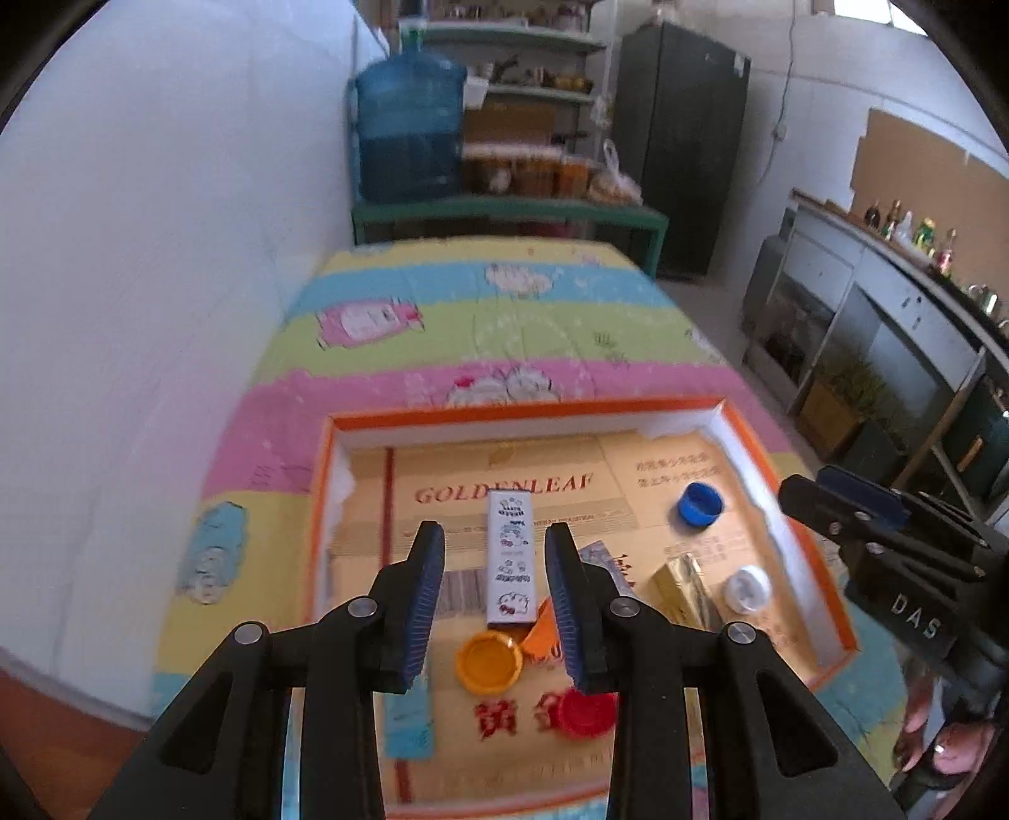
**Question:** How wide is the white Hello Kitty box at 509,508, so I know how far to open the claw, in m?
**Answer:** around 0.024 m

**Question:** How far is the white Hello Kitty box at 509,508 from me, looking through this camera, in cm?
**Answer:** around 21.0 cm

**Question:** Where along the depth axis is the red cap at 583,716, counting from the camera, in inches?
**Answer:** around 5.6 in

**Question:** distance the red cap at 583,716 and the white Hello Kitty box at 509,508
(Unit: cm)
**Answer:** around 11.7 cm

